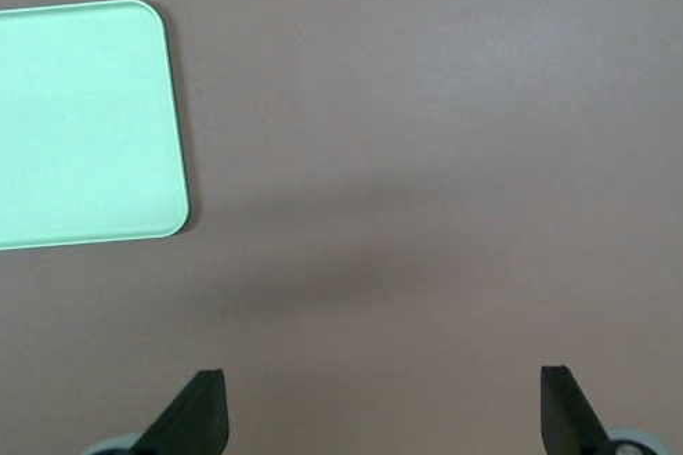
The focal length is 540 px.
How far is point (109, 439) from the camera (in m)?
0.656
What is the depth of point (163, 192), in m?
0.611
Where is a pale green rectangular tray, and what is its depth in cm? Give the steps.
Pixel: (76, 133)
Endpoints: (63, 6), (82, 243)
Size in pixels = √((82 − 63)² + (243 − 6)²) = 238 px
Physical size ≈ 26.8 cm
Distance from the camera = focal length × physical size ÷ size in pixels = 540 × 26.8 ÷ 238 = 60.8 cm
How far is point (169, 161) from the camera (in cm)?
60.6
